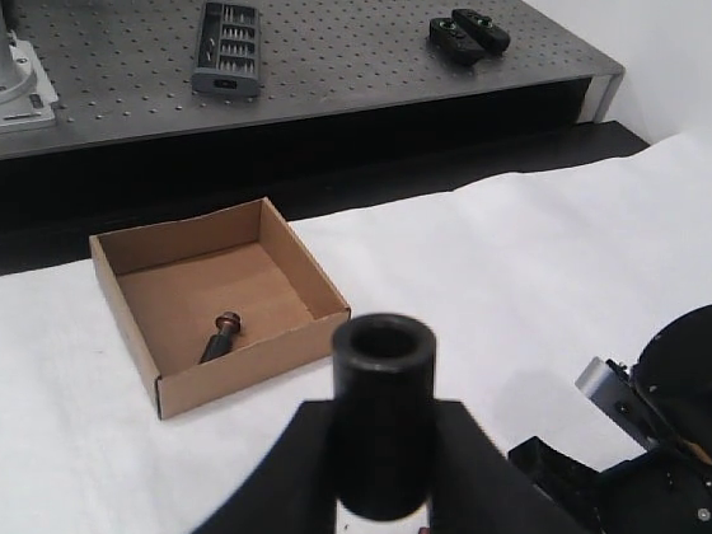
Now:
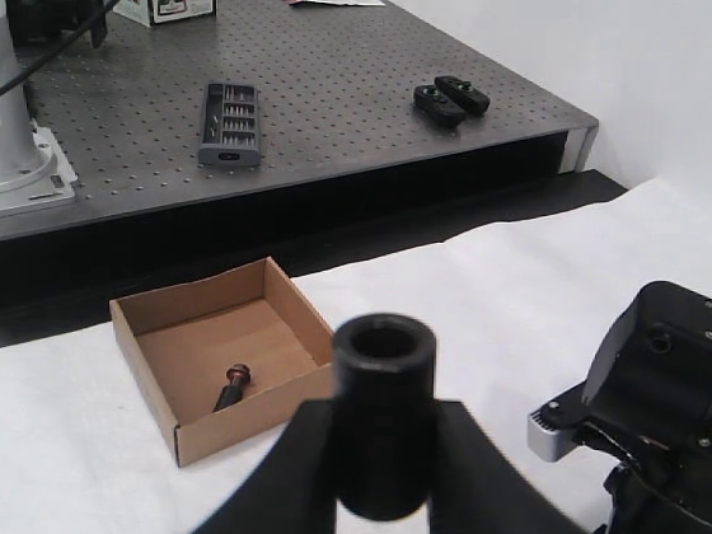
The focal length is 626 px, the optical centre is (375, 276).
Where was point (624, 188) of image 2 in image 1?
[646, 143]
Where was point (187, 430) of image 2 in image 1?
[170, 382]
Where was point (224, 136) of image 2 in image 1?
[221, 61]
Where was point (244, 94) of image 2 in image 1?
[245, 16]
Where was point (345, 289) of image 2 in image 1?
[345, 236]
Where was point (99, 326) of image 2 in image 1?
[78, 263]
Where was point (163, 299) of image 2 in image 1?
[148, 237]
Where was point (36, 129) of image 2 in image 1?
[14, 41]
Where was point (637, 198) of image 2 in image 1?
[660, 155]
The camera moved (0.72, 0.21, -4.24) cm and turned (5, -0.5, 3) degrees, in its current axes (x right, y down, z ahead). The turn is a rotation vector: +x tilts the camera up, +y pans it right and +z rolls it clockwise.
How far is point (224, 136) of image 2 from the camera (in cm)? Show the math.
Same point in image 1: (221, 61)
Lens distortion: small
With the camera's turn undone = (221, 61) rotated by (-5, 0.5, -3) degrees = (221, 129)
Shift in y = 129 - 136 = -7 px, too small to triangulate
Estimated depth ≈ 71.6 cm
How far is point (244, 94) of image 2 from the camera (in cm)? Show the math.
Same point in image 1: (245, 16)
Lens distortion: small
With the camera's turn undone = (245, 16) rotated by (-5, 0.5, -3) degrees = (243, 85)
Shift in y = 85 - 94 = -9 px, too small to triangulate
Estimated depth ≈ 81.0 cm
